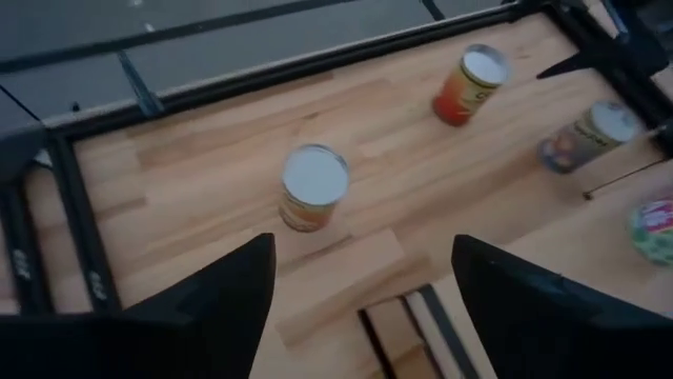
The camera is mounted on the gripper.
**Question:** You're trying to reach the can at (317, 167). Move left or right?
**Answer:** Left

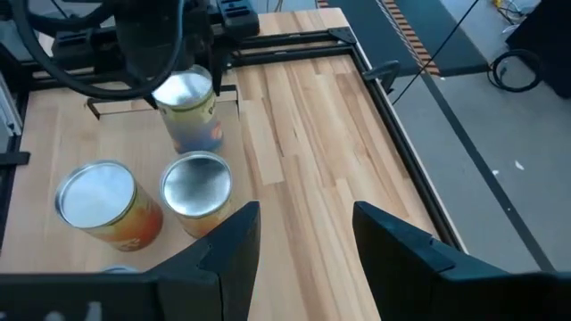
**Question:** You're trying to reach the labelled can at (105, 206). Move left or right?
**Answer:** Left

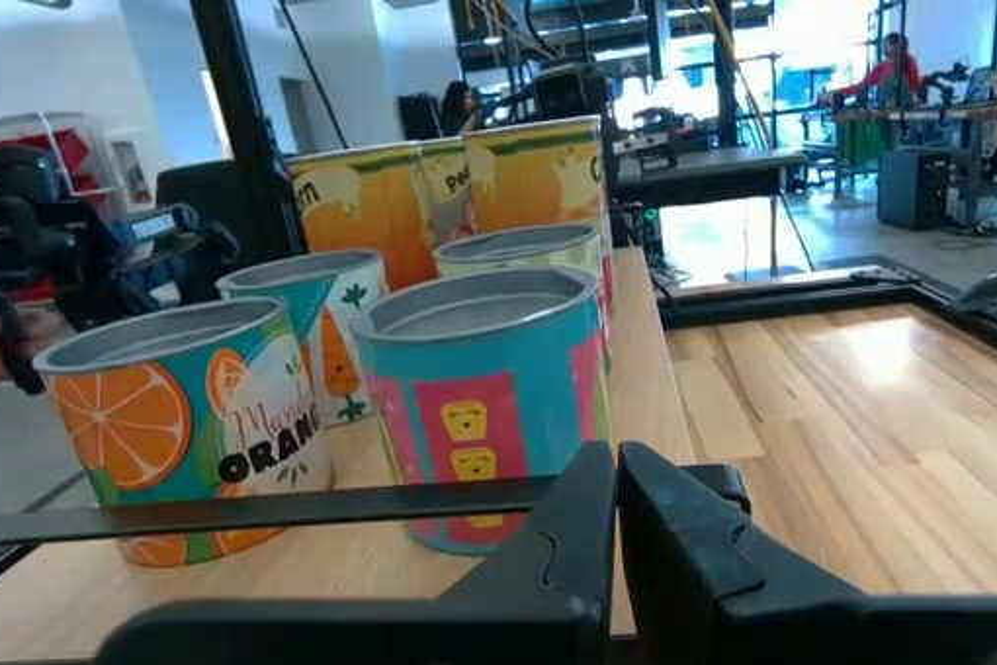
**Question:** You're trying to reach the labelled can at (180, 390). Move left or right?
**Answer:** Left

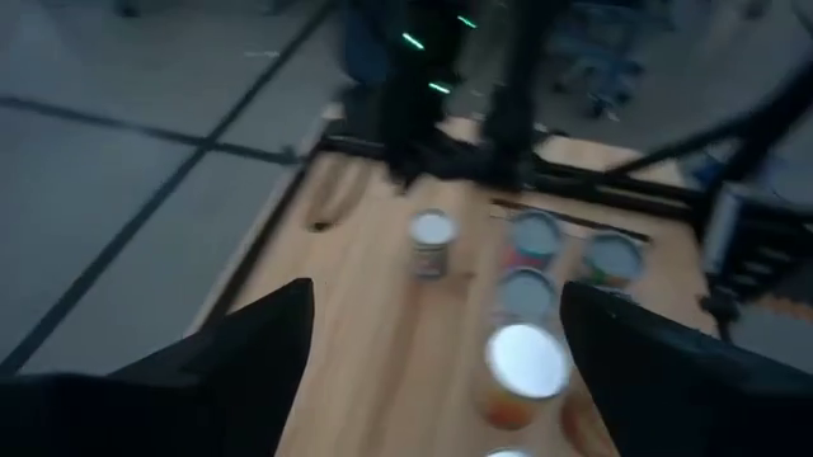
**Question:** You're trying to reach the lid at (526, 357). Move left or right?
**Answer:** Right

